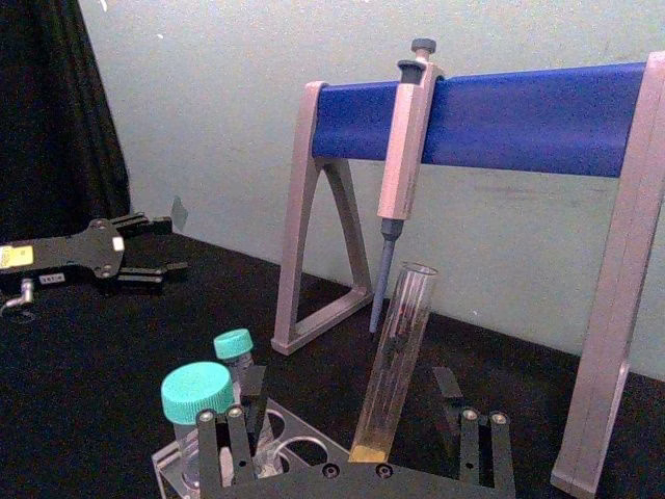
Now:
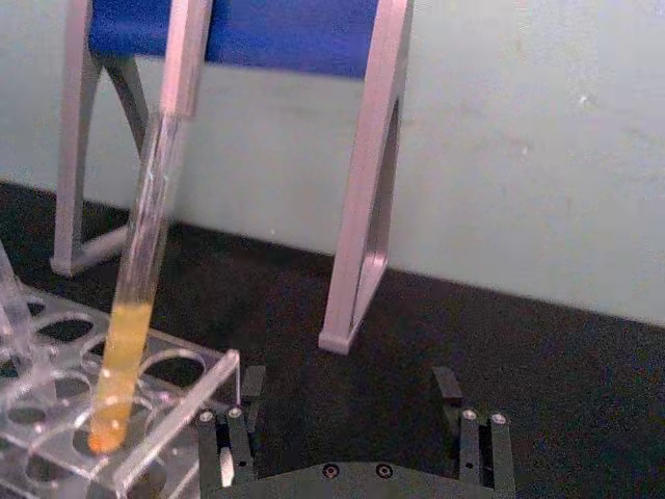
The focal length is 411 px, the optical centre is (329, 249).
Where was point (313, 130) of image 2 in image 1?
[527, 210]
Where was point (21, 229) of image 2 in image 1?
[247, 300]
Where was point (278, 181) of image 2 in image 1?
[484, 262]
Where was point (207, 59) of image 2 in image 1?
[423, 162]
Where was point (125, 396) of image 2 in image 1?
out of view
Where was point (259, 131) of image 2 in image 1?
[464, 211]
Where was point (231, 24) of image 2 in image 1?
[450, 125]
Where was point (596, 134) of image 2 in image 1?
out of view
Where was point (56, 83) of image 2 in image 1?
[276, 171]
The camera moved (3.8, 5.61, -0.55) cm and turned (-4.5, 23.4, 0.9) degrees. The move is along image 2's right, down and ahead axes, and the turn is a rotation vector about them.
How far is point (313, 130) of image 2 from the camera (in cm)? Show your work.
Match in image 1: (527, 210)
Lens distortion: small
Without the rotation = (527, 210) rotated by (4.5, -23.4, -0.9) degrees = (346, 181)
Shift in y = 181 - 130 = 51 px
Pixels from centre = 181 - 249 = -68 px
Depth = (focal length * move down - pixels from centre * move ahead) / shift = (411 * 5.61 - (-68) * (-0.55)) / 51 = (2305.71 - 37.4) / 51 = 2268.31 / 51 = 44.5 cm
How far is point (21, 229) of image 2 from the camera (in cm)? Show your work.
Match in image 1: (247, 300)
Lens distortion: small
Without the rotation = (247, 300) rotated by (4.5, -23.4, -0.9) degrees = (47, 277)
Shift in y = 277 - 229 = 48 px
Pixels from centre = 277 - 249 = 28 px
Depth = (focal length * move down - pixels from centre * move ahead) / shift = (411 * 5.61 - 28 * (-0.55)) / 48 = (2305.71 - (-15.4)) / 48 = 2321.11 / 48 = 48.4 cm
